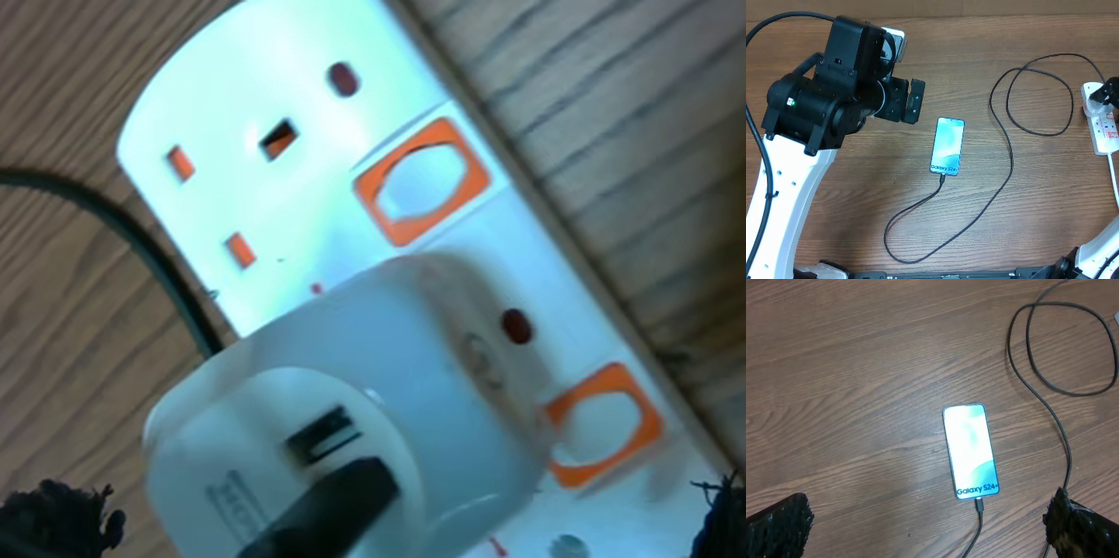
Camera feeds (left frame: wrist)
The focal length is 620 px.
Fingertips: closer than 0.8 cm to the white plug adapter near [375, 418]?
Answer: No
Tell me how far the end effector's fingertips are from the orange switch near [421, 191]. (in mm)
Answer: Approximately 56 mm
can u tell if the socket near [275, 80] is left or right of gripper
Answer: Left
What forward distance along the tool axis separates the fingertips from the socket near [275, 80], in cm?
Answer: Approximately 5.0 cm
